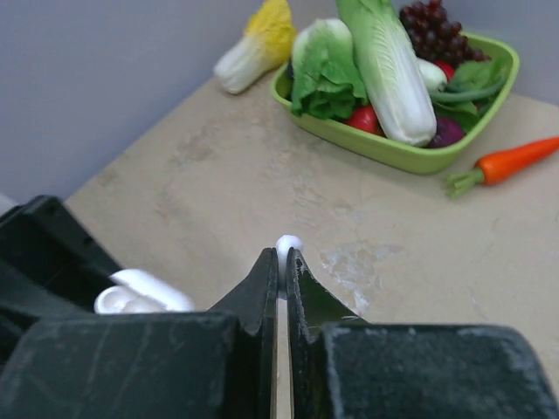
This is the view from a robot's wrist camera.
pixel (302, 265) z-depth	11.9 centimetres
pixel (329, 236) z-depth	51.3 centimetres
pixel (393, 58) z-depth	47.2 centimetres
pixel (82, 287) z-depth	26.6 centimetres
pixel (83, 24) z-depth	58.8 centimetres
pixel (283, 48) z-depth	71.5 centimetres
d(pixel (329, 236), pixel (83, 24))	55.7 centimetres
